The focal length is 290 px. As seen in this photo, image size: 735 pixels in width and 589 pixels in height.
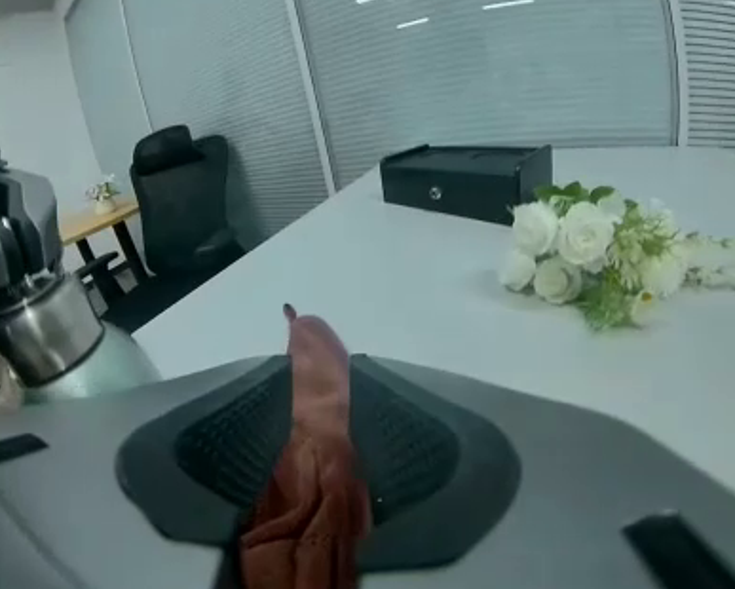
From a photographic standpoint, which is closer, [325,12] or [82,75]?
[325,12]

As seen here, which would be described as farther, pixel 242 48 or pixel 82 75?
pixel 82 75

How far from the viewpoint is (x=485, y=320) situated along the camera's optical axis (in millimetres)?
233

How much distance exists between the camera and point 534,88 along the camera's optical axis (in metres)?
0.588

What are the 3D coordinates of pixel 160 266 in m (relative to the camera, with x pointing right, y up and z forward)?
(-0.912, 0.081, 1.084)

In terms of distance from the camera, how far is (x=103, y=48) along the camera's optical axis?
34.55 inches

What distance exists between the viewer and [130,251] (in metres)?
1.179

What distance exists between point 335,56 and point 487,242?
79.7cm

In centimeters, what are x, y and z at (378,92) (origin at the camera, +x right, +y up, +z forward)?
(5.3, 59.7, 72.7)

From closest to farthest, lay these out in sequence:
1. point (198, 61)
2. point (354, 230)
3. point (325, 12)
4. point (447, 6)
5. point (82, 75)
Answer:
point (354, 230) → point (447, 6) → point (325, 12) → point (198, 61) → point (82, 75)

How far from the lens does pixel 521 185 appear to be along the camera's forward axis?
315mm

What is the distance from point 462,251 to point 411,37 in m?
0.708

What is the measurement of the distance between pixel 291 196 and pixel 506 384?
3.511ft

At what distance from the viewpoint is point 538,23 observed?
18.91 inches

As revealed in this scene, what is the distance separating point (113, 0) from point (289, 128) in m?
1.512

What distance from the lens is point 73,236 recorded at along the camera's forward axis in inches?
31.29

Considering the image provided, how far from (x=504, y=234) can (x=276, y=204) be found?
1008mm

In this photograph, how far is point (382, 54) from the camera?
0.650 metres

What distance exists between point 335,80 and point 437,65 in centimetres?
33.0

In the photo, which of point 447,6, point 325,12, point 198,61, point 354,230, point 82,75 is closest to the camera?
point 354,230

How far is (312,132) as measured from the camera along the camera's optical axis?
2.872 feet

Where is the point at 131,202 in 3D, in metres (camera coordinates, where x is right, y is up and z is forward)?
(-1.164, 0.400, 1.086)

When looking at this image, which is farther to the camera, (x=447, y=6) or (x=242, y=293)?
(x=447, y=6)
